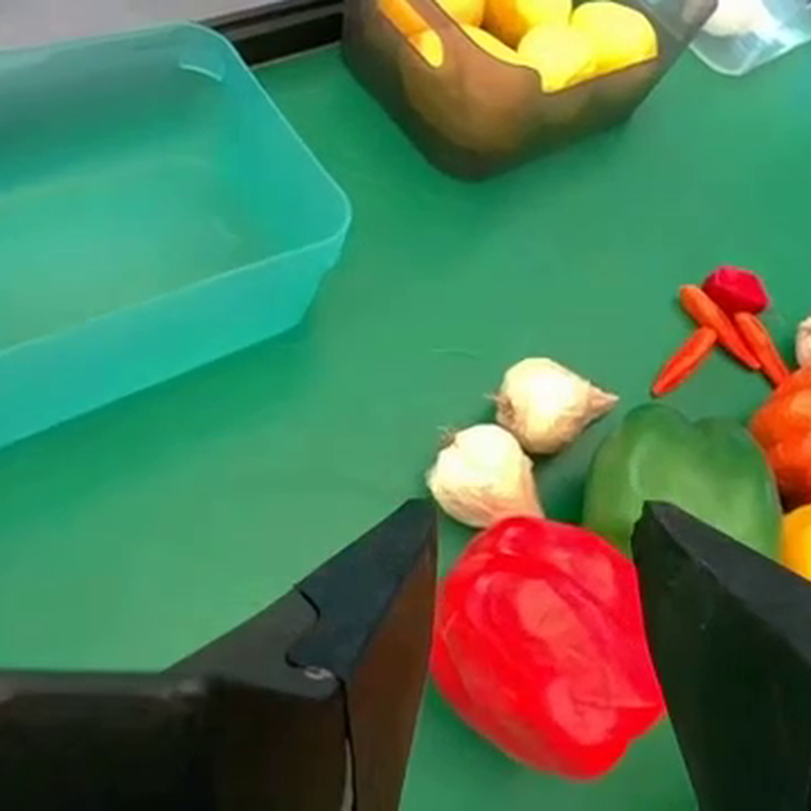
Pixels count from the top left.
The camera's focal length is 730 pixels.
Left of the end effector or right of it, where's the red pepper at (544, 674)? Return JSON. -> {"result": "right"}
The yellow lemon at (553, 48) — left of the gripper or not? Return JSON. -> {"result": false}
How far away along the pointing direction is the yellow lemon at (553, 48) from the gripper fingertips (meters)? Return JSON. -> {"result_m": 0.353}
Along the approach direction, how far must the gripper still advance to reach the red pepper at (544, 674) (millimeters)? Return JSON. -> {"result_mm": 83}
